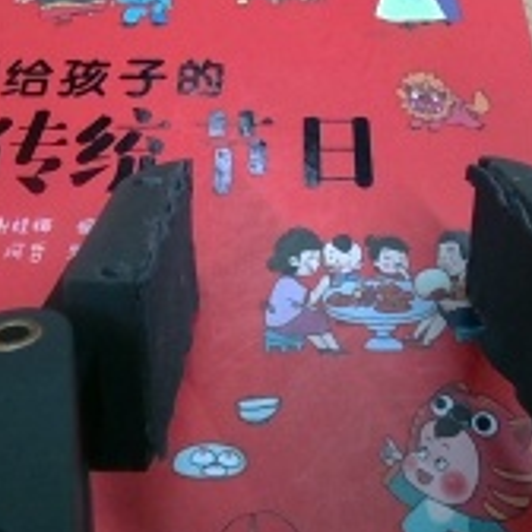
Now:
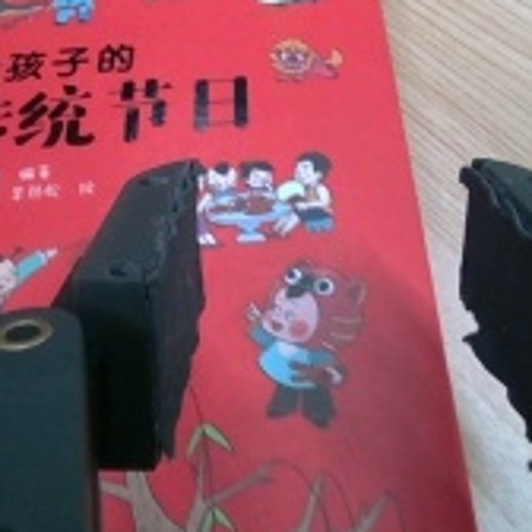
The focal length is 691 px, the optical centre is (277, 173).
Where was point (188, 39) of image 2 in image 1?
[291, 60]
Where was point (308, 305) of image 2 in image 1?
[465, 450]
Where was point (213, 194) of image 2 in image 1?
[332, 278]
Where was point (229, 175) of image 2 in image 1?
[352, 253]
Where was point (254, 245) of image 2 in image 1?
[389, 355]
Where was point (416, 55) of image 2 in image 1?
out of view
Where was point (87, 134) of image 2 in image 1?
hidden
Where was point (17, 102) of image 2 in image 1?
[74, 126]
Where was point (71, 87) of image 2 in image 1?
[143, 111]
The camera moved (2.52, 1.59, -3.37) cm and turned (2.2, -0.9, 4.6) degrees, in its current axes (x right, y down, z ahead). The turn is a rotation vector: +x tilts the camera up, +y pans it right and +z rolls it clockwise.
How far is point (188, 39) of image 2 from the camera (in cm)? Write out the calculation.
In image 1: (291, 60)
Lens distortion: small
Corrected for the turn = (291, 60) rotated by (-2.2, 0.9, -4.6) degrees = (294, 86)
Parallax in x = 294 - 188 = 106 px
Pixels from centre = 294 - 277 = 17 px
Depth = (focal length * move right - pixels from centre * move ahead) / parallax = (691 * 2.52 - 17 * (-3.37)) / 106 = (1741.32 - (-57.29)) / 106 = 1798.61 / 106 = 17.0 cm
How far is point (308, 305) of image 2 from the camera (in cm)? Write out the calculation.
In image 1: (465, 450)
Lens distortion: small
Corrected for the turn = (465, 450) rotated by (-2.2, 0.9, -4.6) degrees = (503, 466)
Parallax in x = 503 - 308 = 195 px
Pixels from centre = 503 - 277 = 226 px
Depth = (focal length * move right - pixels from centre * move ahead) / parallax = (691 * 2.52 - 226 * (-3.37)) / 195 = (1741.32 - (-761.62)) / 195 = 2502.94 / 195 = 12.8 cm
